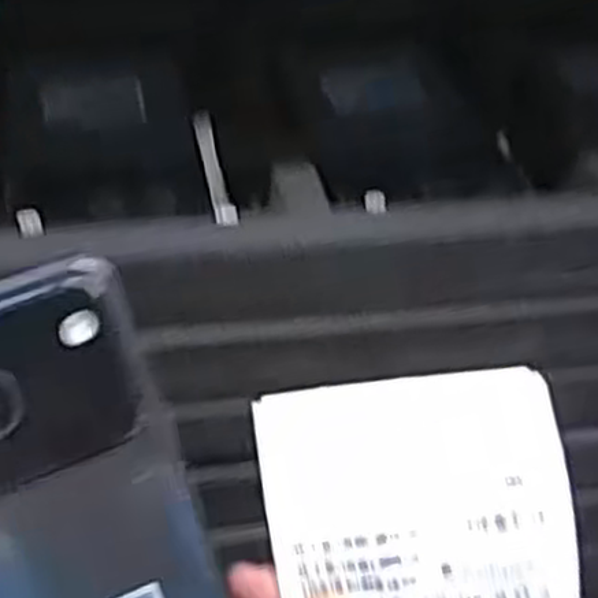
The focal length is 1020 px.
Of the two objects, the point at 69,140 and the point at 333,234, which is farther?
the point at 69,140

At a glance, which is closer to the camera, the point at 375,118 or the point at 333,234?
the point at 333,234

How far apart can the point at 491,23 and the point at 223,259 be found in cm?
23.5

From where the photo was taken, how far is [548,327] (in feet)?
1.199

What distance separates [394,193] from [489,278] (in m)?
0.055

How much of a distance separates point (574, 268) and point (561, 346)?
32 mm

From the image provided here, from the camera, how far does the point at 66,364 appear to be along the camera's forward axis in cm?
25.4

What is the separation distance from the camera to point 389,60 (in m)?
0.465

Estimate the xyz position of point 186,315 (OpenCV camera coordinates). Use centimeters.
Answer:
(-3.6, 0.5, 33.1)

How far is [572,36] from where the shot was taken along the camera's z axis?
493 millimetres

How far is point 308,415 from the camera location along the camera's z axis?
0.284 meters

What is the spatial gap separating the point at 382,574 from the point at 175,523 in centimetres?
6.0

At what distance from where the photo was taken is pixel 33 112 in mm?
408

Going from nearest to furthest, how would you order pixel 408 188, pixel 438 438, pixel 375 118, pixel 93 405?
pixel 93 405
pixel 438 438
pixel 408 188
pixel 375 118

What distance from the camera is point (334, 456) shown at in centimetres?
28.2

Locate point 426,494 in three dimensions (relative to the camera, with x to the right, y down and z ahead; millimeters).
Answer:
(35, 54, 282)

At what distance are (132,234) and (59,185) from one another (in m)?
0.046

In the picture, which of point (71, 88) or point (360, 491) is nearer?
point (360, 491)

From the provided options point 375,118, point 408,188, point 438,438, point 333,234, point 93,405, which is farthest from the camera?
point 375,118

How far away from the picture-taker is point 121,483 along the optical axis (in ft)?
0.858

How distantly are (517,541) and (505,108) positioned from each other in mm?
221

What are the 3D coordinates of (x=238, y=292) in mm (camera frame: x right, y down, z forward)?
(-20, -2, 338)

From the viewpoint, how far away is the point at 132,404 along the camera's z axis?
0.261 metres
